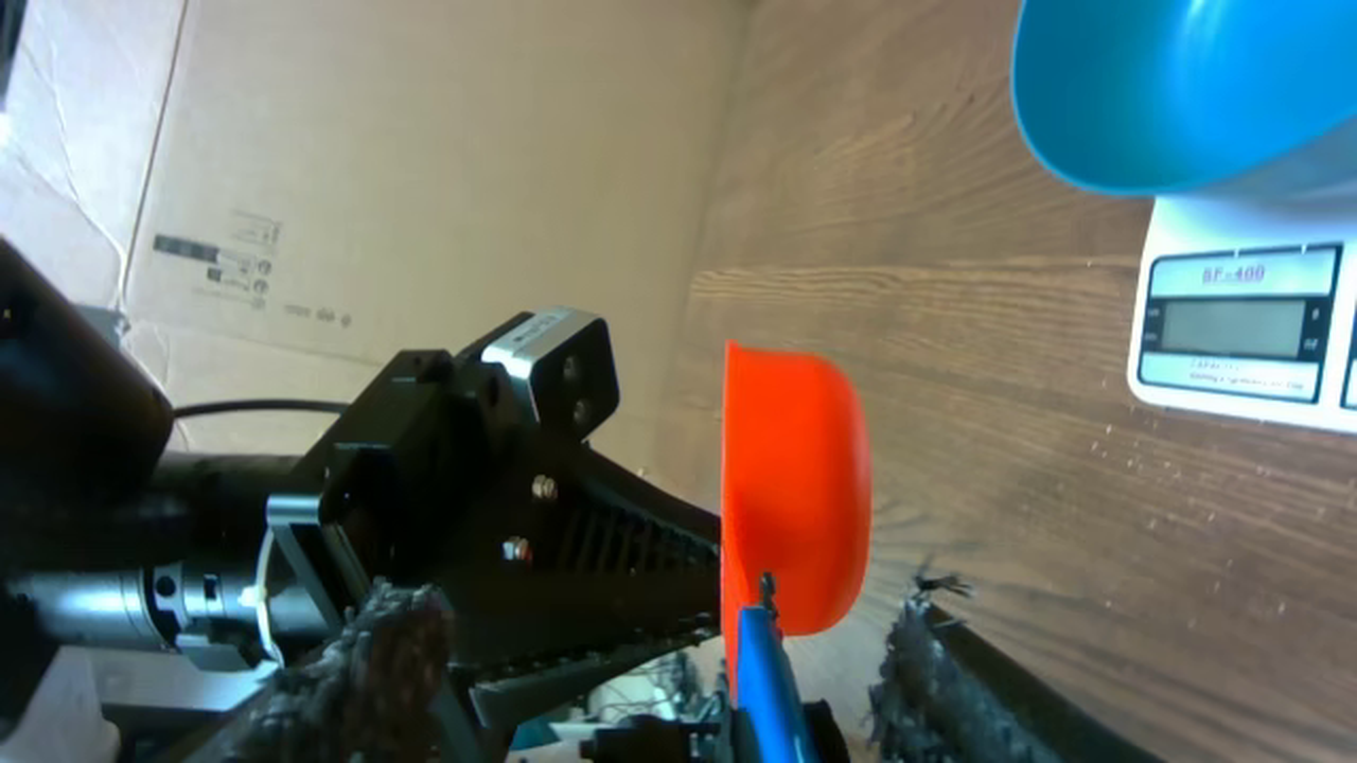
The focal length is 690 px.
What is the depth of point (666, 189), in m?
0.963
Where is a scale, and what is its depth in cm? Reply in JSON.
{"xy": [1245, 295], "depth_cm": 26.0}
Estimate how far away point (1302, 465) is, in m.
0.250
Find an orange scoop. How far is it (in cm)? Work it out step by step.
Position in the image: (794, 437)
Opposite edges: (796, 355), (796, 634)
Span in the image = 634 − 355 = 279 px
Physical span ≈ 5.6 cm
Depth = focal length × physical span / span in the image = 690 × 5.6 / 279 = 13.8 cm
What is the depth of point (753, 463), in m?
0.125
